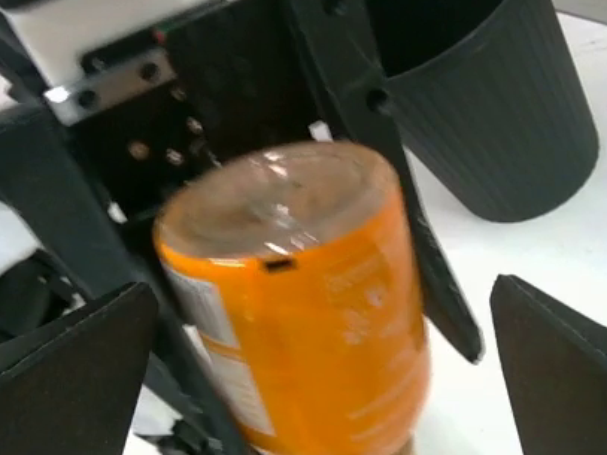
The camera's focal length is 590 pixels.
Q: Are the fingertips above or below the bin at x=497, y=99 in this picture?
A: Below
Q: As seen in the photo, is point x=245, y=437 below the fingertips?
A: Yes
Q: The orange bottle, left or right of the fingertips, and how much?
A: Left 5 millimetres
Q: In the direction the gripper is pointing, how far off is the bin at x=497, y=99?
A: About 350 millimetres
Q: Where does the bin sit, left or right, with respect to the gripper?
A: Right
